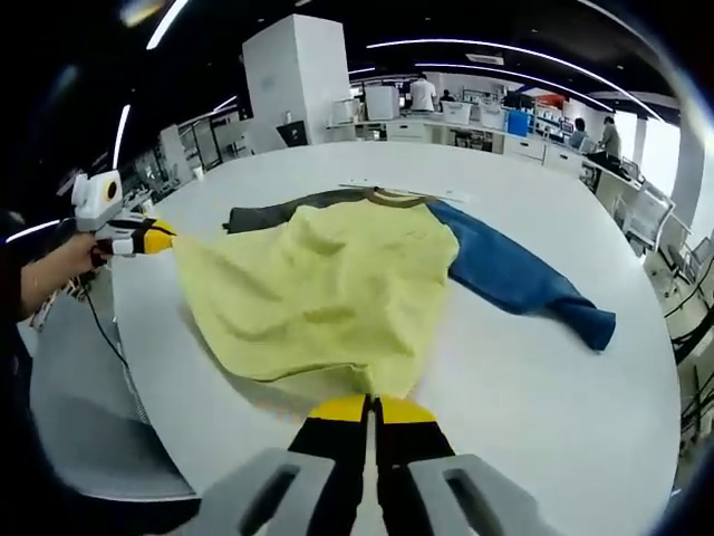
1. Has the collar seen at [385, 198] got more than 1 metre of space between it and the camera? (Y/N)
N
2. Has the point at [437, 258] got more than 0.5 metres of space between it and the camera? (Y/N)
N
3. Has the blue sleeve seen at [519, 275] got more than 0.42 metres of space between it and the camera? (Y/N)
N
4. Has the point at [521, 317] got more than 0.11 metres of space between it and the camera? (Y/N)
Y
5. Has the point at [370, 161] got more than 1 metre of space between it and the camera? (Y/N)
N
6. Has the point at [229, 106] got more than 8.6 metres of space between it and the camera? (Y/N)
N
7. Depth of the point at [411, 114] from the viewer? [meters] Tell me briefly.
Around 2.278 metres.
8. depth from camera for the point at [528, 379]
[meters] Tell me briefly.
0.161 metres.
